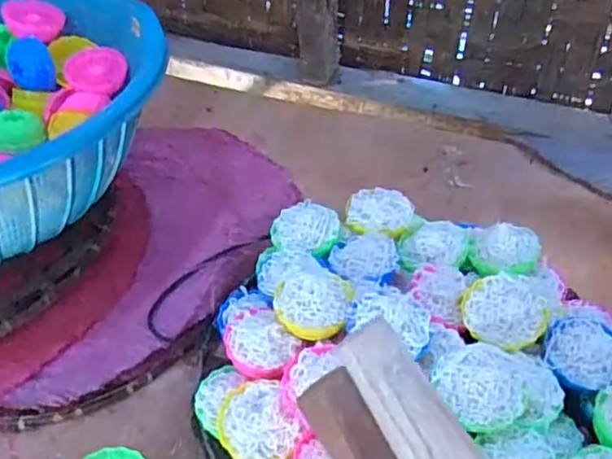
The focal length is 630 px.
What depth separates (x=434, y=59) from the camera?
2.983ft

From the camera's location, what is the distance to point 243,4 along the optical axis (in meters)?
0.961

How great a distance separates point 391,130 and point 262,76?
253mm

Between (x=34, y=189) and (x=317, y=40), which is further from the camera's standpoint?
(x=317, y=40)

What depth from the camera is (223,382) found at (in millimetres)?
467

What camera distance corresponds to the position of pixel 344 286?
483 mm

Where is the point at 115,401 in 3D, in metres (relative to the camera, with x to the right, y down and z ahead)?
(-0.151, 0.137, 0.498)

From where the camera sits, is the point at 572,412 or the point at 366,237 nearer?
the point at 572,412

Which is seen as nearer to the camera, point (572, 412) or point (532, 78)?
point (572, 412)

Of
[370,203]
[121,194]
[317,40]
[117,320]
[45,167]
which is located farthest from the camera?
[317,40]

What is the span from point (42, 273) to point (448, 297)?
35.7 centimetres

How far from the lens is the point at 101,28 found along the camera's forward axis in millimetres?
649

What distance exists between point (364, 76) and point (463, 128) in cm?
16.6

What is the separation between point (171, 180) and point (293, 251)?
0.210m

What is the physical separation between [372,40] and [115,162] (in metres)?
0.515

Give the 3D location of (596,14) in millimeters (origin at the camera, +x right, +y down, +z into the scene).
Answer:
(363, -269, 782)

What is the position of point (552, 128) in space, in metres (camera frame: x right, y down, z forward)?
(0.323, -0.132, 0.818)

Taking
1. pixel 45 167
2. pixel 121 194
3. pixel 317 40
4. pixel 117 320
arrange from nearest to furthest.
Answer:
pixel 45 167, pixel 117 320, pixel 121 194, pixel 317 40

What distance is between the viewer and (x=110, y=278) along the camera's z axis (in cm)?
56.5

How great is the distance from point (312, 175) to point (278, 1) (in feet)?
1.199

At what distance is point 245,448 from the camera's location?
410mm

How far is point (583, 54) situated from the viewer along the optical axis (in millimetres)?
819

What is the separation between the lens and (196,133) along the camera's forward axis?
2.446 ft
